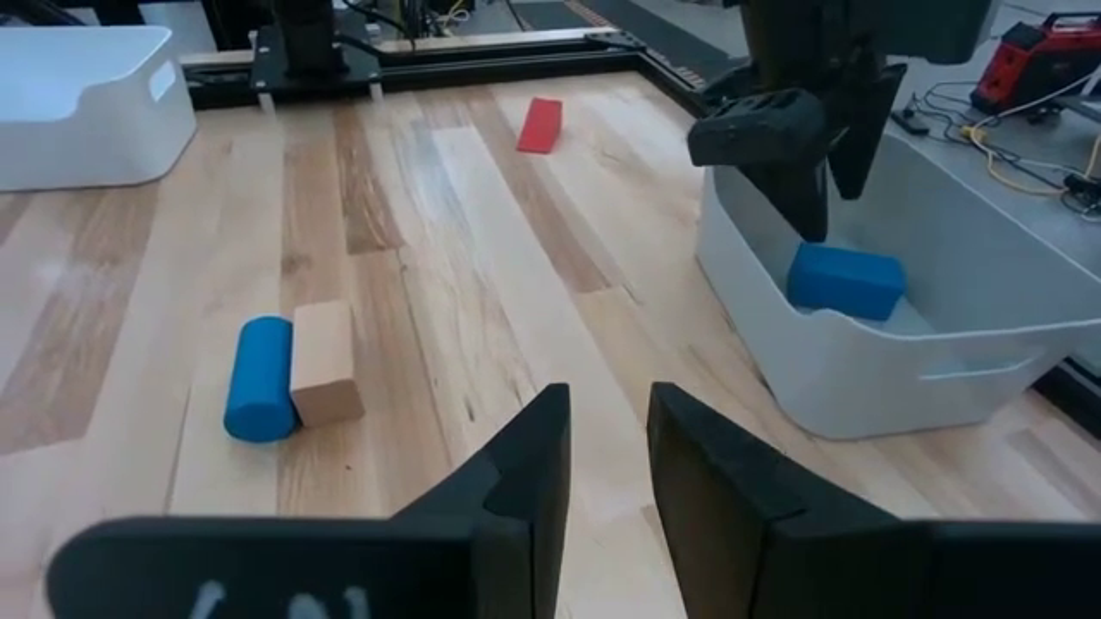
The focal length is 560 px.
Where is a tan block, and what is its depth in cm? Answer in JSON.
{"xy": [324, 360], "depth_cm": 27.3}
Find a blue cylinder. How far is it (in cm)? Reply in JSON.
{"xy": [258, 379], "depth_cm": 26.4}
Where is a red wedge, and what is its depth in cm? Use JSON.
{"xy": [541, 126], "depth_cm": 52.0}
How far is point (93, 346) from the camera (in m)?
0.31
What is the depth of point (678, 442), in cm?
8.5
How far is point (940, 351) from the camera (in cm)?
23.5
